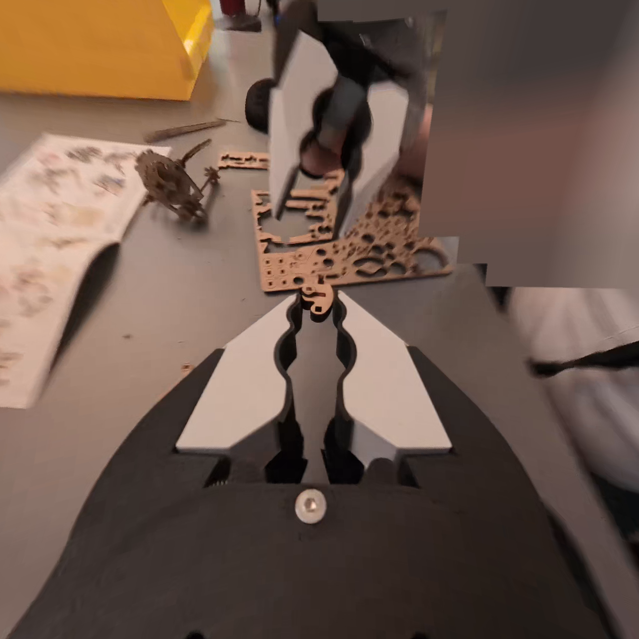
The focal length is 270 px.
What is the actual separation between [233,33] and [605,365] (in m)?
0.761

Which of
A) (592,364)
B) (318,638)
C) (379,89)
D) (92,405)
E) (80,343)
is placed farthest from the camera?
(592,364)

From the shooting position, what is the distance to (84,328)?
20.6cm

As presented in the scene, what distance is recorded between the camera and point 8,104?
0.347m

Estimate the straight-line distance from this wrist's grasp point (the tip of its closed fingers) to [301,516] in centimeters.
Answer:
11.4

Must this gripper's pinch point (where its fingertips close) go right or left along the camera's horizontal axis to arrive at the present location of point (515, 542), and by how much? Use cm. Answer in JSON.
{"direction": "right", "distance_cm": 3.6}

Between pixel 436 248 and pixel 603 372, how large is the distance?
190 millimetres

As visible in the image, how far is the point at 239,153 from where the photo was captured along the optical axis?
1.060 feet

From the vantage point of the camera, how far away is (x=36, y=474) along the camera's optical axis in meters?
0.161

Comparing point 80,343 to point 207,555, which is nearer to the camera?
point 207,555

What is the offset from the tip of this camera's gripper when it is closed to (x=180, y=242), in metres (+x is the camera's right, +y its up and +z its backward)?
(-0.131, 0.059, -0.102)

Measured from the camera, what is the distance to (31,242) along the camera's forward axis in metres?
0.226

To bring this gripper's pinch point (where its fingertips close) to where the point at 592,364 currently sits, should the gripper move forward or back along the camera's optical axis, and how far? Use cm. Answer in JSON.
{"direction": "forward", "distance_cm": 7.7}

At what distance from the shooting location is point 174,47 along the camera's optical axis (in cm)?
32.4

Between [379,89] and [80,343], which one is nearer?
[379,89]

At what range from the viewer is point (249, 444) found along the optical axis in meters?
0.066

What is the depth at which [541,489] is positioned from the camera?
6.78 inches

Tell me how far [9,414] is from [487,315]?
361 millimetres

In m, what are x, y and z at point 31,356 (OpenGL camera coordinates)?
(-0.202, -0.026, -0.189)

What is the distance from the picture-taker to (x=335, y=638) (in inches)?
1.45

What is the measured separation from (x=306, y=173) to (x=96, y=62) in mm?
330

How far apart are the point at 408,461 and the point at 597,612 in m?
0.175

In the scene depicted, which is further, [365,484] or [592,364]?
[592,364]

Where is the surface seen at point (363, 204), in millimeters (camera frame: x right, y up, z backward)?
(25, 64, -150)

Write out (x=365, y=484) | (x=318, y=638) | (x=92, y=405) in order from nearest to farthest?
(x=318, y=638) < (x=365, y=484) < (x=92, y=405)

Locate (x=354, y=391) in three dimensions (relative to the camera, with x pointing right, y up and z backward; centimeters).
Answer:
(1.0, -2.1, -7.8)

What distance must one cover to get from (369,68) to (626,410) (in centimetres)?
34.5
